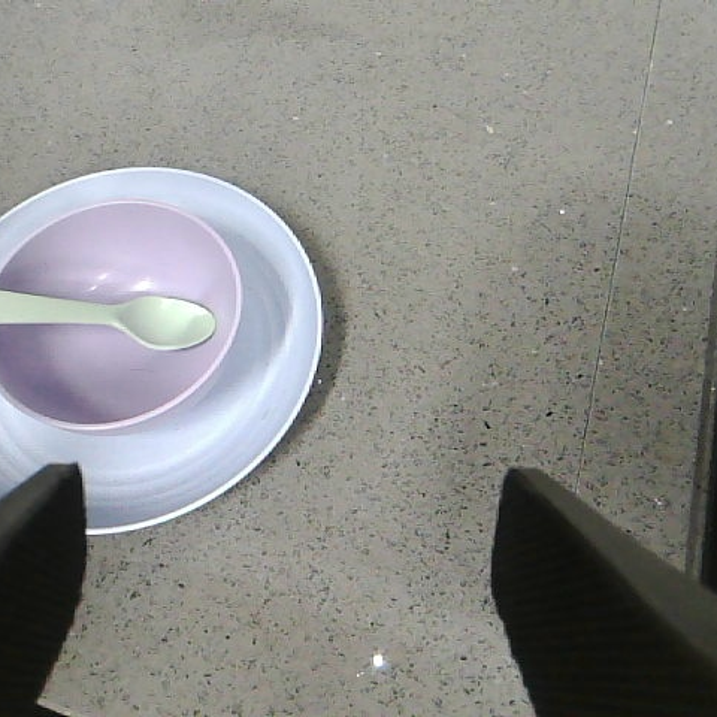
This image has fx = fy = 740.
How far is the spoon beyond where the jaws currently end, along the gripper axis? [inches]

11.0 inches.

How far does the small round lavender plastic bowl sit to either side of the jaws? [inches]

4.4 inches to the left.

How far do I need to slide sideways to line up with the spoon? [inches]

2.9 inches to the left.

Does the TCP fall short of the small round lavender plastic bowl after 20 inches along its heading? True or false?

False.

